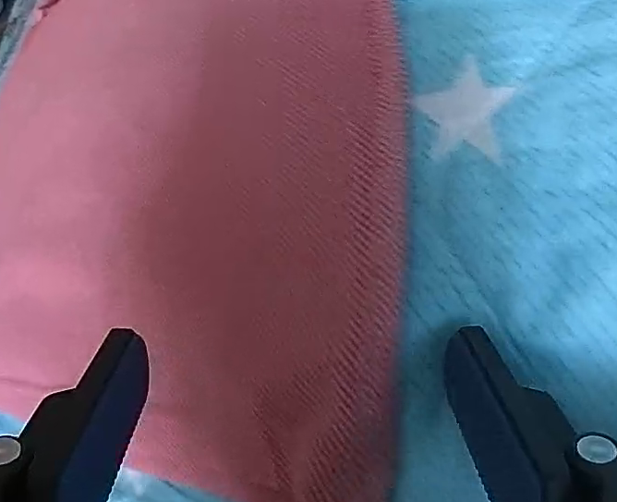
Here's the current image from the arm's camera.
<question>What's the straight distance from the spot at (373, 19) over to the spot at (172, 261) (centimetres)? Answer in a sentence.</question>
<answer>Between the spot at (373, 19) and the spot at (172, 261), the distance is 10.3 centimetres.</answer>
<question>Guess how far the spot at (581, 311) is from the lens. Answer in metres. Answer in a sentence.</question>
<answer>Along the camera's viewing axis, the spot at (581, 311) is 0.112 metres out.</answer>
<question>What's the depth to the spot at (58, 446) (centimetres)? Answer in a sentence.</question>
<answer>The spot at (58, 446) lies at roughly 7.7 centimetres from the camera.</answer>
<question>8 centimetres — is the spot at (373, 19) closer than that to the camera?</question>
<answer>Nope</answer>
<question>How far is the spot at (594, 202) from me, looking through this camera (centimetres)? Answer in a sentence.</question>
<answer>The distance between the lens and the spot at (594, 202) is 11.6 centimetres.</answer>
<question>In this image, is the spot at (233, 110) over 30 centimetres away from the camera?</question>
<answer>Nope</answer>
